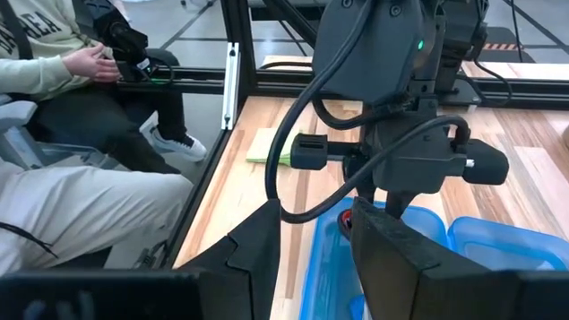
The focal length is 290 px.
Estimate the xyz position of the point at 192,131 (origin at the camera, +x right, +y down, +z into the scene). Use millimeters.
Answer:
(-540, -168, 1705)

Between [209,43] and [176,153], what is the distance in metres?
1.76

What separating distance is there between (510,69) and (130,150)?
1163mm

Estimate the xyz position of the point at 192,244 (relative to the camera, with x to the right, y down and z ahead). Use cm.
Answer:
(-11.3, 10.3, 35.3)

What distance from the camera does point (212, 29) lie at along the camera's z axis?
3.14 metres

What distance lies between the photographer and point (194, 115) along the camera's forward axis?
1826mm

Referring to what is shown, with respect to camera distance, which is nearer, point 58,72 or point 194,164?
point 58,72

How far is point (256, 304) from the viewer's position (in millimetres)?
65

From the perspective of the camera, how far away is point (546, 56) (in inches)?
94.24

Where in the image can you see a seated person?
(70, 107)

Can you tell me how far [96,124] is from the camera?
1.06 m

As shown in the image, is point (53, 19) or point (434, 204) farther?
point (53, 19)

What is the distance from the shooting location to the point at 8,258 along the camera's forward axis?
0.56m

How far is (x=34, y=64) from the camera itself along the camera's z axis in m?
0.91

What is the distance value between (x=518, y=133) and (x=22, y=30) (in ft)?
4.39

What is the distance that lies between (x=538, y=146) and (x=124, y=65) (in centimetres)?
75.3

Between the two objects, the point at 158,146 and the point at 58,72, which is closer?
the point at 58,72

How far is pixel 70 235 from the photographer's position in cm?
66.5
